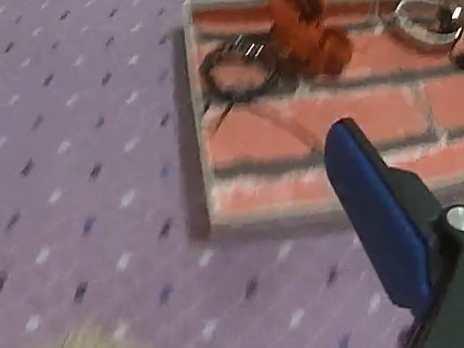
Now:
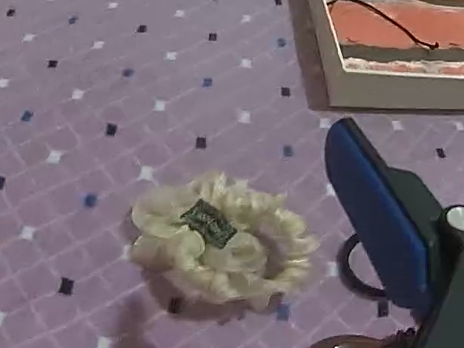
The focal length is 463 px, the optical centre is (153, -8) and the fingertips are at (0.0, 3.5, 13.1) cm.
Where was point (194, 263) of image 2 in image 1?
out of view
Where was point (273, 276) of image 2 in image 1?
out of view
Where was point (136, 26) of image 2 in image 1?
[22, 166]
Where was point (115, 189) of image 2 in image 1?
[7, 338]
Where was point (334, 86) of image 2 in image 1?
[210, 226]
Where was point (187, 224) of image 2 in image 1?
out of view
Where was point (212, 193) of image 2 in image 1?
out of view
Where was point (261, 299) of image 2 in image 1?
out of view
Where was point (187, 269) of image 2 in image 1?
out of view
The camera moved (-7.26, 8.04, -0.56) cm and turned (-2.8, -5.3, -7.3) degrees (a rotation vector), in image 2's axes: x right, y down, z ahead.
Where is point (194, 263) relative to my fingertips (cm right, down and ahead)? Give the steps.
Match in image 1: out of view, so can't triangulate
Depth by eye ≈ 17.2 cm
Right of the camera ≈ 1.7 cm
Down from the camera ≈ 11.5 cm
From the fingertips = (right, down, depth) − fingertips = (1.7, 11.5, 17.2) − (0.0, 3.5, 13.1) = (1.7, 8.0, 4.1) cm
Would closing now pinch that exact spot? no
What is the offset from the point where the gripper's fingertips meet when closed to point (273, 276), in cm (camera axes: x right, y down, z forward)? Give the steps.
Match in image 1: out of view, so can't triangulate
Depth by eye ≈ 17.4 cm
Right of the camera ≈ 5.4 cm
Down from the camera ≈ 12.7 cm
From the fingertips = (right, down, depth) − fingertips = (5.4, 12.7, 17.4) − (0.0, 3.5, 13.1) = (5.4, 9.2, 4.3) cm
Would closing now pinch that exact spot? no
